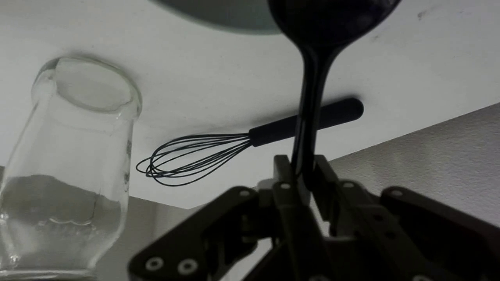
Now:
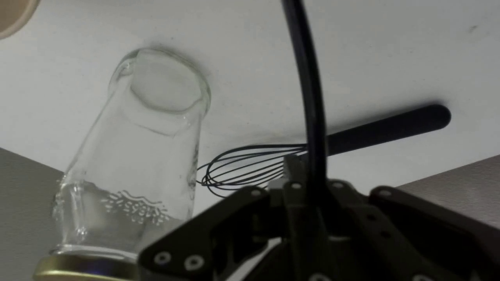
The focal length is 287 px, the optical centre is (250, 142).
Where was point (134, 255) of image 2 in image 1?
[69, 270]
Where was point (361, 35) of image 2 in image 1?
[279, 44]
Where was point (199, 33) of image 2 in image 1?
[121, 42]
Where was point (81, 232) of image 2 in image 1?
[13, 259]
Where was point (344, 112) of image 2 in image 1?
[274, 106]
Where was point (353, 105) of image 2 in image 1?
[281, 100]
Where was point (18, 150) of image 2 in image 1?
out of view
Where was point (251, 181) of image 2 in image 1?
[196, 168]
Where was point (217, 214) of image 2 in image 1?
on the gripper
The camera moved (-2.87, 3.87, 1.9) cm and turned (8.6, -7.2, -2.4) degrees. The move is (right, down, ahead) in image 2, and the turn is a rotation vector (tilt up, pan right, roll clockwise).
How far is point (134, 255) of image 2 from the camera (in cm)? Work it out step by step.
Same point in image 1: (69, 270)
Lens distortion: small
Corrected for the turn = (69, 270) rotated by (-8.6, 7.2, 2.4) degrees = (98, 307)
Parallax in y = 307 − 255 = 52 px
Pixels from centre = 307 − 142 = 165 px
Depth = (focal length × move down − pixels from centre × move ahead) ÷ parallax = (287 × 3.87 − 165 × 1.9) ÷ 52 = (1110.69 − 313.5) ÷ 52 = 797.19 ÷ 52 = 15.3 cm
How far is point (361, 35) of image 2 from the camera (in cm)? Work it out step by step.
Same point in image 1: (279, 44)
Lens distortion: small
Corrected for the turn = (279, 44) rotated by (-8.6, 7.2, 2.4) degrees = (317, 91)
Parallax in y = 91 − 35 = 56 px
Pixels from centre = 91 − 142 = -51 px
Depth = (focal length × move down − pixels from centre × move ahead) ÷ parallax = (287 × 3.87 − (-51) × 1.9) ÷ 56 = (1110.69 − (-96.9)) ÷ 56 = 1207.59 ÷ 56 = 21.6 cm
